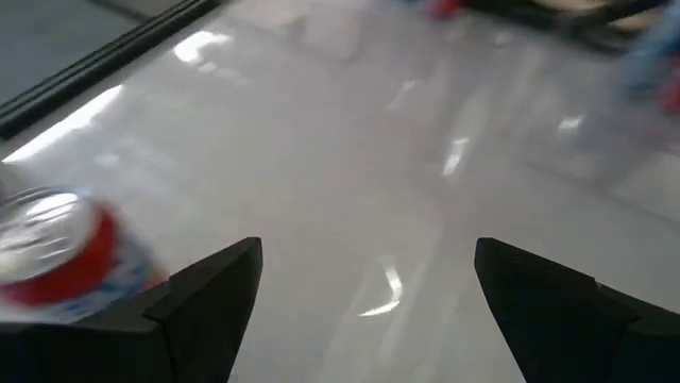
What's the camera depth reading for pixel [549, 362] (millimeters)?
I'd estimate 75 millimeters.

Any idea how far pixel [663, 313] is from pixel [143, 300] (millimeters)?
97 millimeters

Work out whether pixel [468, 292] or pixel [209, 312] is the more distant one.
Pixel [468, 292] is further away.

Please determine whether pixel [121, 311] is closer to the camera than pixel [242, 361].
yes

distance from camera to pixel [663, 313] (millimeters)?
That's 62 millimeters.

Taking depth into account, what's the distance between pixel [209, 312] and pixel [121, 311] (millimeters)?
Just about 18 millimeters.

